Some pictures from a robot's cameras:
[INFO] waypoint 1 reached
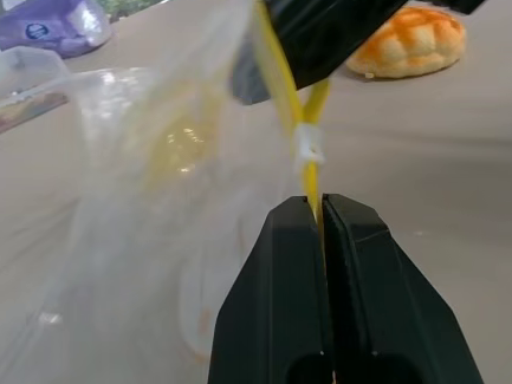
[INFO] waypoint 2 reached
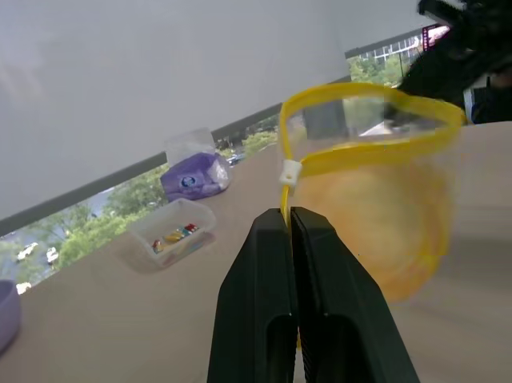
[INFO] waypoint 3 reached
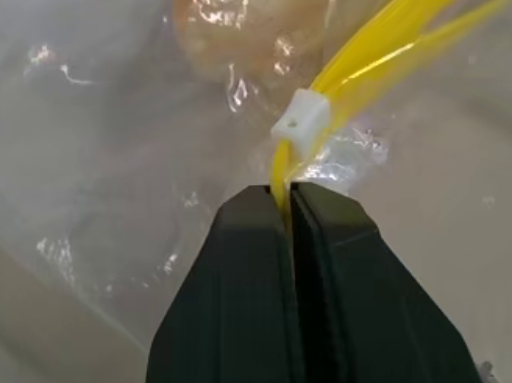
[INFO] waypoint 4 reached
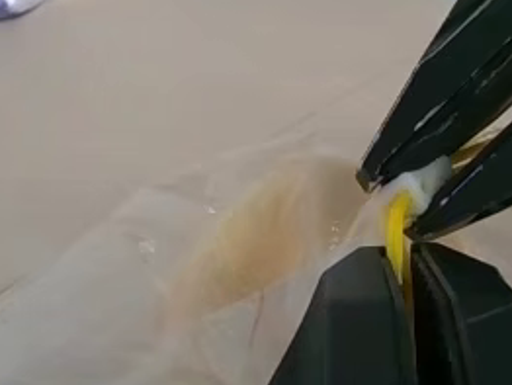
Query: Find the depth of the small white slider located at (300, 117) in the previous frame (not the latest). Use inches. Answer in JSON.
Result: {"result_in": 3.9}
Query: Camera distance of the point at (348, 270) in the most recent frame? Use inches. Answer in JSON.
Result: {"result_in": 3.4}
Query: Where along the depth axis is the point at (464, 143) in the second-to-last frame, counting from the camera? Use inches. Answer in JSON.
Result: {"result_in": 7.3}
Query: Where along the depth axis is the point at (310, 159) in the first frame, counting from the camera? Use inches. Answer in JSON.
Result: {"result_in": 4.5}
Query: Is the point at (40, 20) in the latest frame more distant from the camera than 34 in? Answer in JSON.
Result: {"result": false}
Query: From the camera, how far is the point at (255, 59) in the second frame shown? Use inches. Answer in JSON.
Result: {"result_in": 35.5}
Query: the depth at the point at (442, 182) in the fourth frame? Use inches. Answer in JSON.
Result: {"result_in": 4.4}
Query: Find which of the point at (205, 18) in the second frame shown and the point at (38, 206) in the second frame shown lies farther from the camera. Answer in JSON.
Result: {"result": "point at (205, 18) in the second frame shown"}
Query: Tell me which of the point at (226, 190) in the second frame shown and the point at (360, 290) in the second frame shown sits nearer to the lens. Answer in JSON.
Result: {"result": "point at (360, 290) in the second frame shown"}
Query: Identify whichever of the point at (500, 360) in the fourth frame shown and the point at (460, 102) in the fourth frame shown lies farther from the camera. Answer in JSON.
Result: {"result": "point at (460, 102) in the fourth frame shown"}
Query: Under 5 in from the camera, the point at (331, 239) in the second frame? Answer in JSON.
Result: {"result": true}
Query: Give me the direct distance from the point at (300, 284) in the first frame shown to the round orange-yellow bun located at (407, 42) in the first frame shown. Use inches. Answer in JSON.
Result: {"result_in": 11.0}
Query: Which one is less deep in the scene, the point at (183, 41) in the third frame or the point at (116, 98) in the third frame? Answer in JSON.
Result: {"result": "point at (183, 41) in the third frame"}
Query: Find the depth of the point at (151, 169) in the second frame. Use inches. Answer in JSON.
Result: {"result_in": 29.3}
